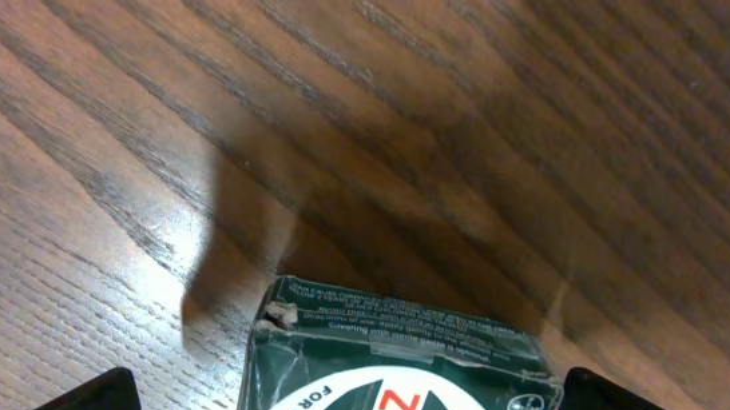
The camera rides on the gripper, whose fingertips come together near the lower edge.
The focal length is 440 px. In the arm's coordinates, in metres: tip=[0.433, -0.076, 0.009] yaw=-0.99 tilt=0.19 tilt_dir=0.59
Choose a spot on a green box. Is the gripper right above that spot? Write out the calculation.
Green box: at (389, 393)
Where the gripper would land: (340, 394)
Error right in the image ~ 0.009 m
Error up in the image ~ 0.007 m
Image right, in the arm's axes = (cos(yaw), sin(yaw)) = (cos(-0.99), sin(-0.99)) = (0.549, -0.836)
Image up, in the arm's axes = (-sin(yaw), cos(yaw)) = (0.836, 0.549)
Move = error right * image right + error up * image up = 0.009 * (0.549, -0.836) + 0.007 * (0.836, 0.549) = (0.011, -0.004) m
Goal = tip + move = (0.433, -0.076) + (0.011, -0.004) = (0.444, -0.080) m
Distance to move = sqrt(0.011**2 + (-0.004)**2) = 0.012 m
Lined up (within 0.02 m)? 0.012 < 0.02, so yes
